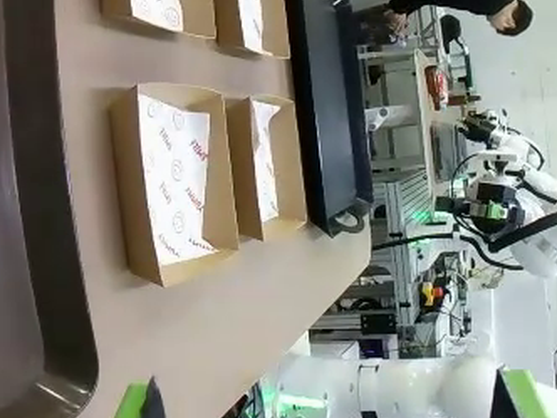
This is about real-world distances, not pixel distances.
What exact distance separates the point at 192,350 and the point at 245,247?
5.84 inches

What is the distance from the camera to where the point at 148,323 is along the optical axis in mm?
450

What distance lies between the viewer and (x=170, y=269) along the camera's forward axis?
0.47 metres

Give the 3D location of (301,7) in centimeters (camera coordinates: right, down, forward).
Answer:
(2.8, -26.5, 77.0)

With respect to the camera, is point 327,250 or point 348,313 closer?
point 327,250

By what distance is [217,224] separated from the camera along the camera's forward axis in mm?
532

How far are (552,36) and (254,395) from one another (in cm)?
449.9

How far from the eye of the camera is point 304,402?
38.80 inches

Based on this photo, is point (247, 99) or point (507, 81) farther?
point (507, 81)

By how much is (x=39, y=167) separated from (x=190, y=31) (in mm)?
238

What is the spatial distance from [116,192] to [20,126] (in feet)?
0.35

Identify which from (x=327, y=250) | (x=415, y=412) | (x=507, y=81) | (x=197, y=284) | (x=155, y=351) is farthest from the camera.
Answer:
(x=507, y=81)

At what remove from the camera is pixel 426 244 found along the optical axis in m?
2.63

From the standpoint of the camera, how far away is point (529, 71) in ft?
14.89

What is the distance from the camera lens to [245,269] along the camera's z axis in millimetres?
615

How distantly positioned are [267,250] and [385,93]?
2.45m

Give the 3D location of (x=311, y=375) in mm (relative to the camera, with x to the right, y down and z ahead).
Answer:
(54, 286, 1020)

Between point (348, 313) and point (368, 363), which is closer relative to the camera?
point (368, 363)

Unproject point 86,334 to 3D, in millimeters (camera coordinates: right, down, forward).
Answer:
(-115, 75, 345)

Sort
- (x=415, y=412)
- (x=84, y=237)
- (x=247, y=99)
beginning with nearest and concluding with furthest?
(x=84, y=237) < (x=247, y=99) < (x=415, y=412)

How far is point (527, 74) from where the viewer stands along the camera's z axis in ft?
14.93

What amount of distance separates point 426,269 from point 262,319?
212.4 centimetres

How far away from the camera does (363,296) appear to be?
266.2 cm
